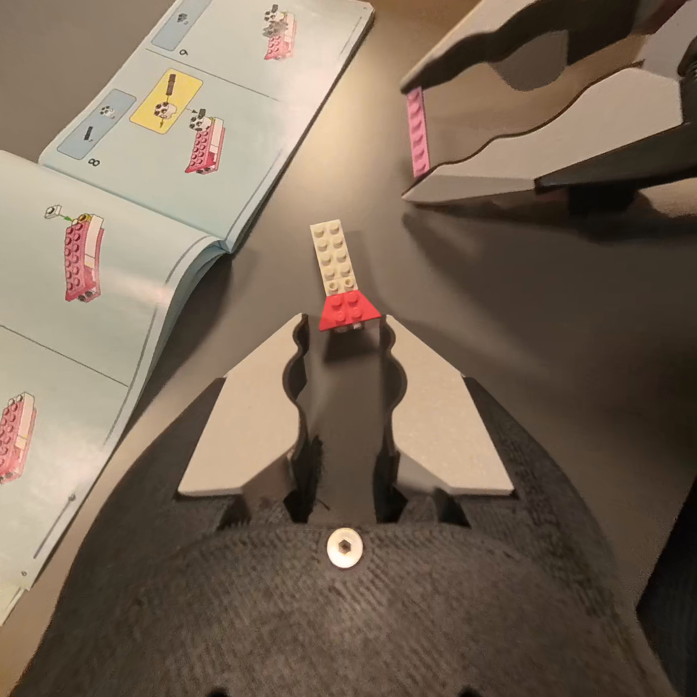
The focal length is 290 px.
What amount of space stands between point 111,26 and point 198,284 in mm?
196

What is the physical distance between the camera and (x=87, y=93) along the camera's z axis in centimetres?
18.1

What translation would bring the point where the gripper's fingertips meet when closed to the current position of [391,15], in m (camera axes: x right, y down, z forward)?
(0.029, -0.210, 0.046)

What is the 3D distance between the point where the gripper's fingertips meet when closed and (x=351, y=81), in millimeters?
159

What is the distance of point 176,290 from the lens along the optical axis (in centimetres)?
13.2

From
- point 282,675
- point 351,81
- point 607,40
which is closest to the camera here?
point 282,675

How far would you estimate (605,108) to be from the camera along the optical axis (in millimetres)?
103

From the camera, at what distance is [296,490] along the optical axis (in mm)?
137

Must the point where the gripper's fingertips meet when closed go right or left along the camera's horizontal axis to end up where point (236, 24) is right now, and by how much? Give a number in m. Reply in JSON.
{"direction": "left", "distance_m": 0.075}

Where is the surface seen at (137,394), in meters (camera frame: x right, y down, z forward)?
(-0.101, 0.022, 0.140)

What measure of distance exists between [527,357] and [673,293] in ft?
0.299

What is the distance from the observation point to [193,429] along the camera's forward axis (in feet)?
0.249

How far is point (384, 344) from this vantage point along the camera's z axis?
0.436 ft

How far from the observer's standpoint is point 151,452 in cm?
7.0

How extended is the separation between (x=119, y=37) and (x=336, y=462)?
299mm

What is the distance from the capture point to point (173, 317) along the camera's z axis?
13.9 cm

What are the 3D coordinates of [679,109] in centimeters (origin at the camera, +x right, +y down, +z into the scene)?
(10.6, -7.6, 9.4)

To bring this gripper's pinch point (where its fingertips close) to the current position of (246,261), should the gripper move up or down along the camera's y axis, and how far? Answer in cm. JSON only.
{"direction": "up", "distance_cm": 3.2}

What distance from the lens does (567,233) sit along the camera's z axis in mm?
166

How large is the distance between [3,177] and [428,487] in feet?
0.744

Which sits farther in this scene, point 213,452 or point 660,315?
point 660,315

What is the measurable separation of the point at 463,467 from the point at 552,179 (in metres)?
0.119

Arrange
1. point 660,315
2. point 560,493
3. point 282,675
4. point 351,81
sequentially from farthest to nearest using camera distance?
point 351,81
point 660,315
point 560,493
point 282,675

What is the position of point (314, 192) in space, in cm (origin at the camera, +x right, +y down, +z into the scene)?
(-2.0, -9.1, 17.0)

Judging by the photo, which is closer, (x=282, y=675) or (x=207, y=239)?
(x=282, y=675)

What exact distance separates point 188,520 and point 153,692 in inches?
0.94

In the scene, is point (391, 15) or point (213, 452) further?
point (391, 15)
